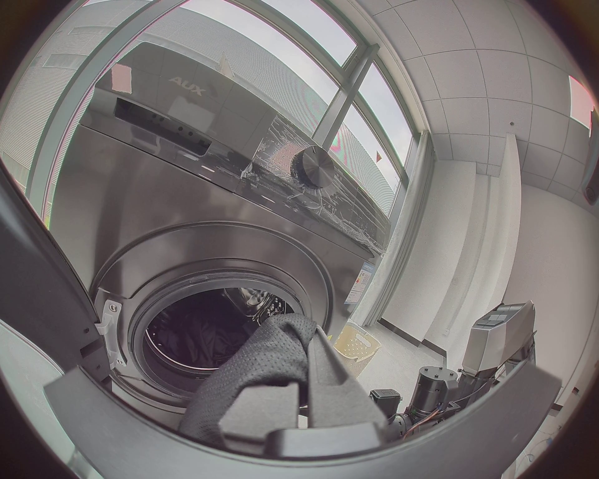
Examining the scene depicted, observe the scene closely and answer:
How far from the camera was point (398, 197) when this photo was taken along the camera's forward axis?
190.2 cm

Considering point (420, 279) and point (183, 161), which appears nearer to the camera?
point (183, 161)

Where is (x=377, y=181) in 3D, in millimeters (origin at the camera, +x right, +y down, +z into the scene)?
(852, -625, 1606)

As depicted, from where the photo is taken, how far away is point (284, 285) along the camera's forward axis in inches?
9.88

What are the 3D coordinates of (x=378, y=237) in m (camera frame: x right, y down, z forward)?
(0.181, -0.003, 0.347)

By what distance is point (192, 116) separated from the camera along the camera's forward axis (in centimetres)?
11.7

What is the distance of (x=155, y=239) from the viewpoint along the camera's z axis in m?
0.140

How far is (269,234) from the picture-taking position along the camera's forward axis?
211mm

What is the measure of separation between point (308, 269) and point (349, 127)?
142.5 cm

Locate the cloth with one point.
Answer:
(262,368)

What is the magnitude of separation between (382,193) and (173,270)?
201.1 cm

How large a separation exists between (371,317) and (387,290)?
16.25 inches

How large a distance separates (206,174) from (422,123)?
9.376ft

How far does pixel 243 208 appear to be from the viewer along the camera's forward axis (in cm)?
18.1

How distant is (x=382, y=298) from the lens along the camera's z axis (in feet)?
6.132

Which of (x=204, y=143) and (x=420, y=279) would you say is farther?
(x=420, y=279)

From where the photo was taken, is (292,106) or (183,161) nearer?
(183,161)

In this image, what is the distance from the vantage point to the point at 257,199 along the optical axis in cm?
18.4
